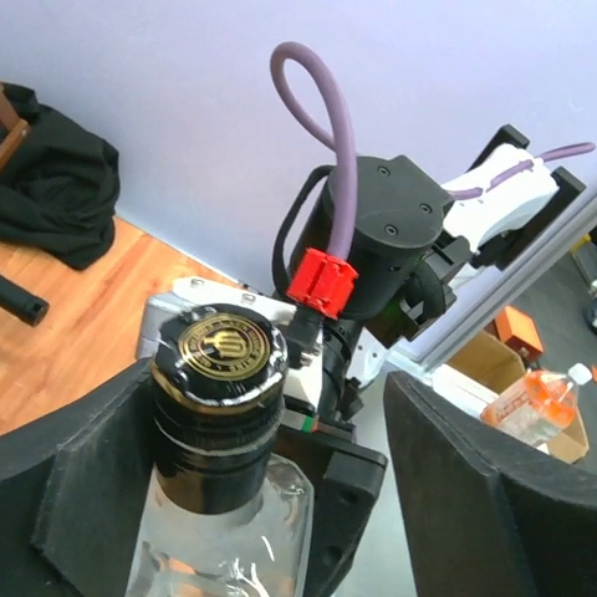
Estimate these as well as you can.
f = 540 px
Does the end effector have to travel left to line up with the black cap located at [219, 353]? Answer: Yes
